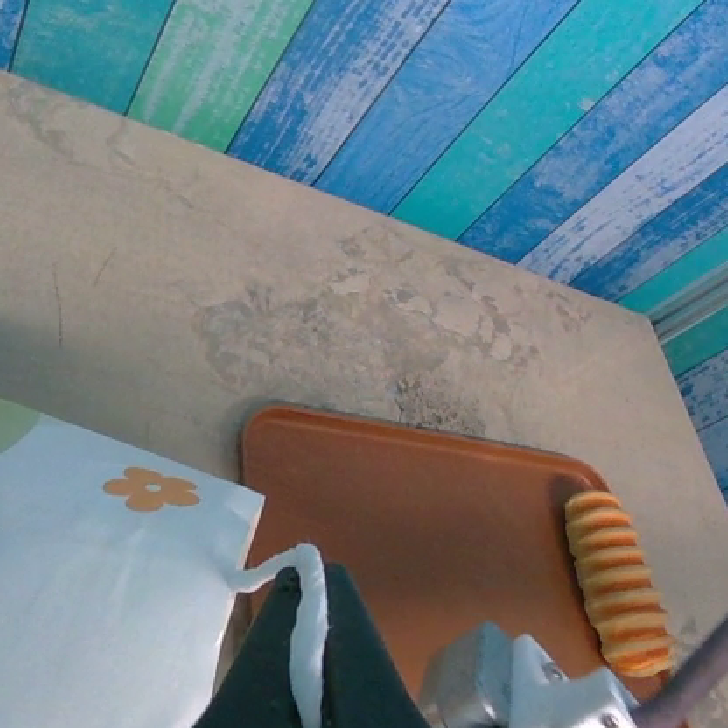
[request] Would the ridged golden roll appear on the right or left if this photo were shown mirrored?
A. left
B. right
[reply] A.
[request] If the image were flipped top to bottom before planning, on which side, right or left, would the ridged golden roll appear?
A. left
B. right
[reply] B.
